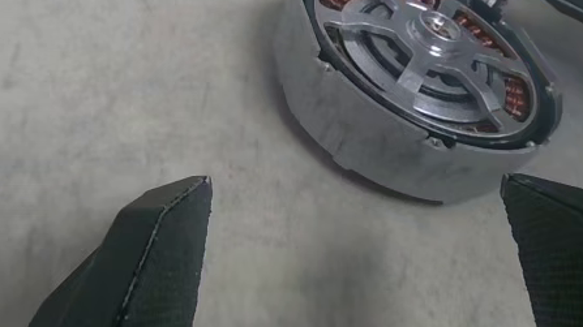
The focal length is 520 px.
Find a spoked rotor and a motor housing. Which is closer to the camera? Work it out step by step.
Spoked rotor: at (432, 54), depth: about 15.6 cm
Motor housing: at (410, 111), depth: about 13.4 cm
Compare the depths: 13.4 < 15.6
Answer: motor housing
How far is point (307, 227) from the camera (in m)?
0.130
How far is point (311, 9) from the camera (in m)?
0.148
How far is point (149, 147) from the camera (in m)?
0.128
